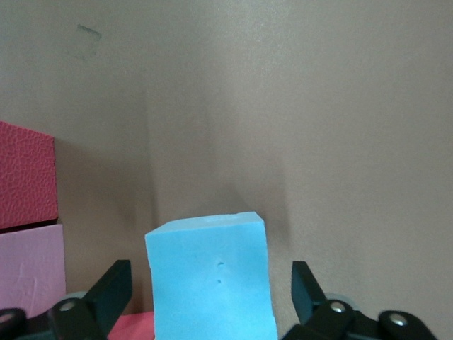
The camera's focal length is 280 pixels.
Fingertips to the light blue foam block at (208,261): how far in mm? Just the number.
32
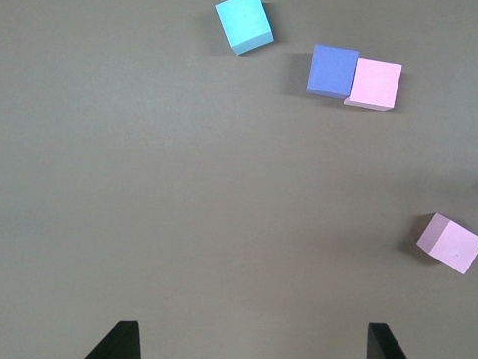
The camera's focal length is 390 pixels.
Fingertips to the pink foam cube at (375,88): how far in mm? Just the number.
449
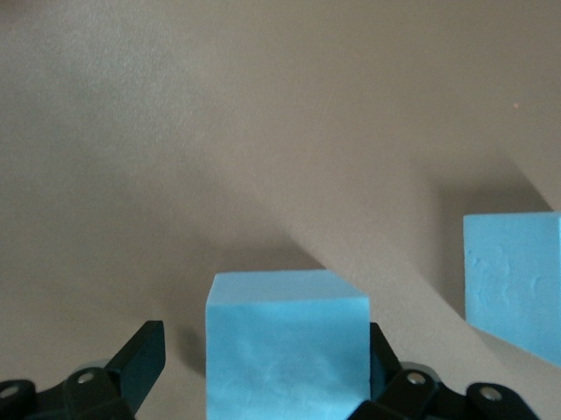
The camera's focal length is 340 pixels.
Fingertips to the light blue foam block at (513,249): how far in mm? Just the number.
126
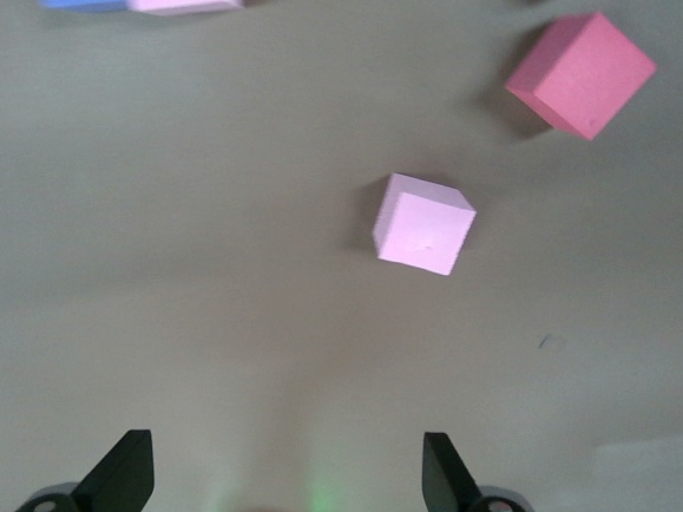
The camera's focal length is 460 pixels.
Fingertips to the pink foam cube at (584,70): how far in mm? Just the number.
326
